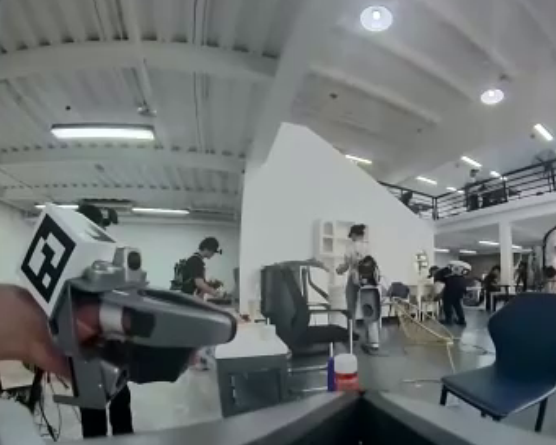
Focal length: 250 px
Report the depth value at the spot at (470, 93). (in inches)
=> 183.6 inches
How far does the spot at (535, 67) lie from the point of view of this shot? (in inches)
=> 123.0 inches
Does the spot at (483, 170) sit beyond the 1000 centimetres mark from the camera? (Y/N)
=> N
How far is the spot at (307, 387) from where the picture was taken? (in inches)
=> 66.3 inches
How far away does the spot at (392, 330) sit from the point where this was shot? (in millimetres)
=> 3411 millimetres
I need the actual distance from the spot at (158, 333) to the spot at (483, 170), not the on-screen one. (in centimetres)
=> 800.3 centimetres
